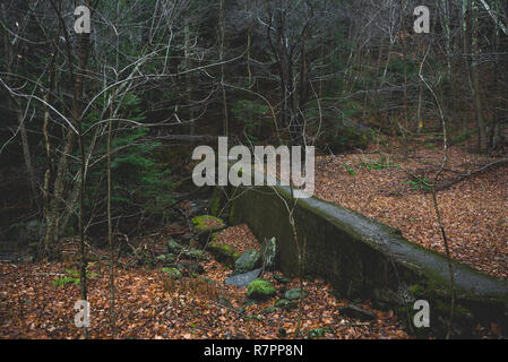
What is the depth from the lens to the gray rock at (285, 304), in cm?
463.7
